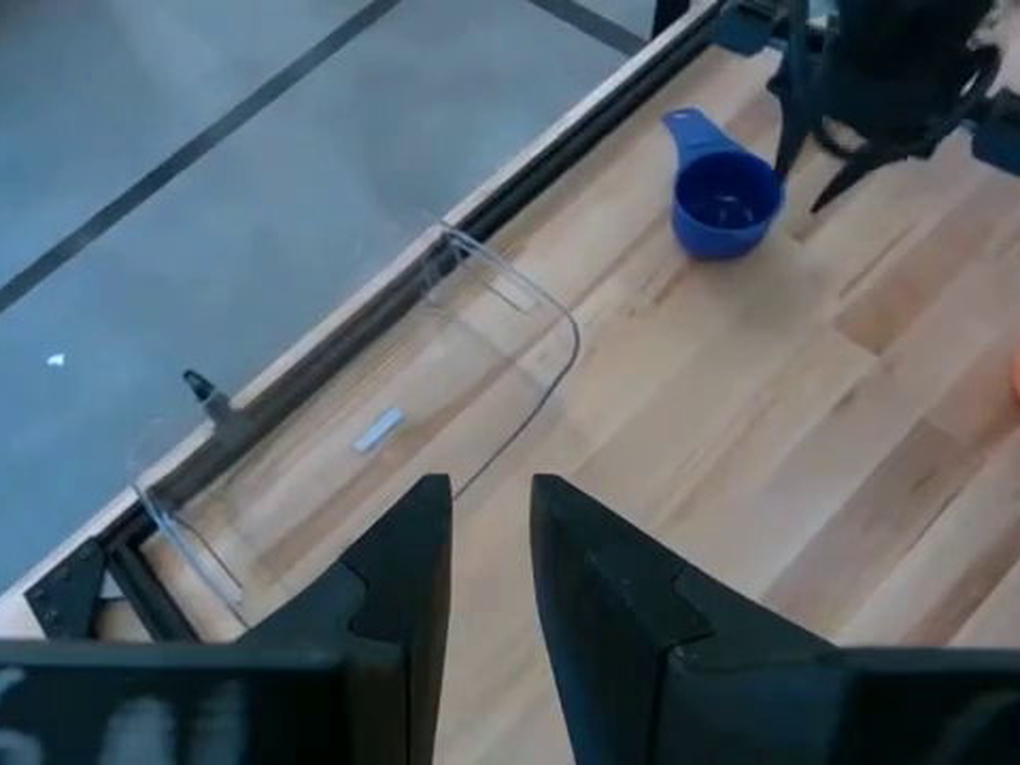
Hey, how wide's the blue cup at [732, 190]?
7.4 cm
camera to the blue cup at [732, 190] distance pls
51.6 cm
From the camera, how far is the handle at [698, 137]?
52.1 cm
